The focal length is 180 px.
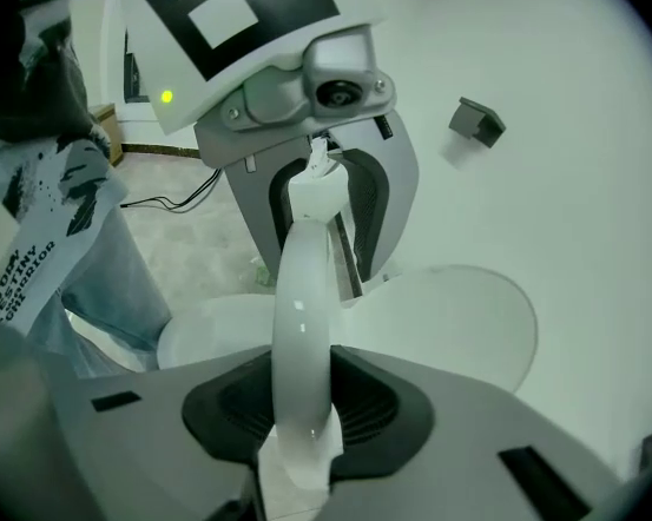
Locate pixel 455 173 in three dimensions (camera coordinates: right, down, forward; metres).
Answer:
(0.534, -0.350, 0.601)

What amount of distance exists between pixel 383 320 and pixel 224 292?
791 millimetres

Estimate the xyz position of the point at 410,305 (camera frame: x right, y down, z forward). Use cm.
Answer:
(19.4, 10.3, 38.1)

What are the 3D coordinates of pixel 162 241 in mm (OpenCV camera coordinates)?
(-951, -112, 798)

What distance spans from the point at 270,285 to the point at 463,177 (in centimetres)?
104.6

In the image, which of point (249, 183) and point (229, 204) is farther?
point (229, 204)

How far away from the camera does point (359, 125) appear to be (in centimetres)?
8.0

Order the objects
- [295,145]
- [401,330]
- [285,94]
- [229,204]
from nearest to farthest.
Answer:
1. [285,94]
2. [295,145]
3. [401,330]
4. [229,204]

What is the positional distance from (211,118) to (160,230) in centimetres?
121.2

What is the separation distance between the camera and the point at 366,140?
8.5 centimetres

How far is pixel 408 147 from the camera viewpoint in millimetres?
88

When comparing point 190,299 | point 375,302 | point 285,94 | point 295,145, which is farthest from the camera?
point 190,299

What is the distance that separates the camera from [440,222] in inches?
26.39

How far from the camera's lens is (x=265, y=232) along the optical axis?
0.349 feet

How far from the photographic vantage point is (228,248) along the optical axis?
97.6 centimetres

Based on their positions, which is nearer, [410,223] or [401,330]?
[401,330]

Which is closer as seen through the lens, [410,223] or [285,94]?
[285,94]

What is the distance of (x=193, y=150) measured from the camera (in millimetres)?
1233

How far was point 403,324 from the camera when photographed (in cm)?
38.4

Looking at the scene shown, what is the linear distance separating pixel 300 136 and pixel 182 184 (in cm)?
153.5

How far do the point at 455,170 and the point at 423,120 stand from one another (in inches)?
15.54

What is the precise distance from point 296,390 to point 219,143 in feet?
0.43

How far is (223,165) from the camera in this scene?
0.08 meters
